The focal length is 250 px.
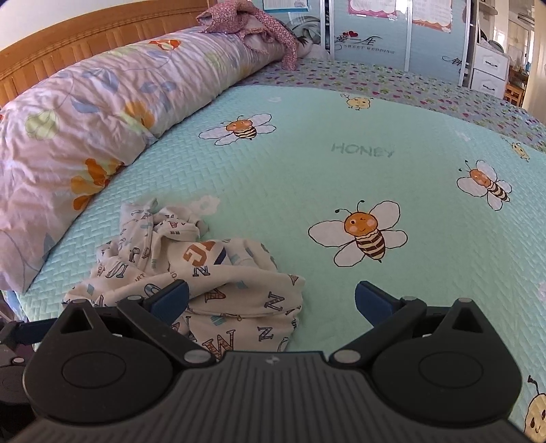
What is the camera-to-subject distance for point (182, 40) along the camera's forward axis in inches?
24.45

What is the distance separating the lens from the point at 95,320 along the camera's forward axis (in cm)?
6.2

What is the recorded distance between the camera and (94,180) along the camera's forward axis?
0.402m

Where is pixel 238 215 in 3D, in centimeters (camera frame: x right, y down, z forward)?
(-5.3, -0.9, 36.3)

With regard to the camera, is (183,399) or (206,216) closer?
(183,399)

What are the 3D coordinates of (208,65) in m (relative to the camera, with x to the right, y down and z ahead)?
(-0.203, -0.479, 0.652)

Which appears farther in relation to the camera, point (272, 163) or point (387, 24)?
point (387, 24)

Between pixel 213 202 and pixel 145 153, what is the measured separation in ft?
0.930

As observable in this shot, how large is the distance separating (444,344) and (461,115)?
95.3 centimetres

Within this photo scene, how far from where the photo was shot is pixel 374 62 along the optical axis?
1.757 m

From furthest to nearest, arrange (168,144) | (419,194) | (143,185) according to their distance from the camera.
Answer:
(168,144), (143,185), (419,194)

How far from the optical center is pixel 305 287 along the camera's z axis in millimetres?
274

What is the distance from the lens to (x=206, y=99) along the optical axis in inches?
26.86

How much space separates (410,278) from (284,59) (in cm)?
117.3

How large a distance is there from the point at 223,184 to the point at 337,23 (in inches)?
82.75

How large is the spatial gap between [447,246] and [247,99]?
0.679m

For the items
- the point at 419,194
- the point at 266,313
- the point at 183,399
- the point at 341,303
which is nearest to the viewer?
the point at 183,399

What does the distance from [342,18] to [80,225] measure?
2.288 m

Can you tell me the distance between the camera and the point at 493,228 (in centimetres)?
30.1

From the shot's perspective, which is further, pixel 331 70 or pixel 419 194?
pixel 331 70

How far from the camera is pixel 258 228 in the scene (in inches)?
13.54

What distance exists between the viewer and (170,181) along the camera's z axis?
1.441ft

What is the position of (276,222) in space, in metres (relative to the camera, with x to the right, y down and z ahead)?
(0.002, 0.000, 0.351)
